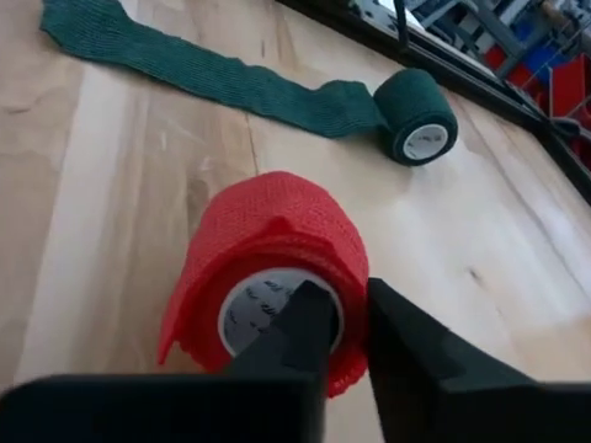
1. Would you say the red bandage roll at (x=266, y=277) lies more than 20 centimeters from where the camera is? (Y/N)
N
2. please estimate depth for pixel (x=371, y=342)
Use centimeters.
9.1 centimeters
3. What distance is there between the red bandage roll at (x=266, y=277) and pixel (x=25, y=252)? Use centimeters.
7.6 centimeters
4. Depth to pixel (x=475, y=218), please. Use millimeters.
282 millimeters
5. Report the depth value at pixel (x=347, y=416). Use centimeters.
13.6 centimeters
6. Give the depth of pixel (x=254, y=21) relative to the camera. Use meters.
0.296 meters
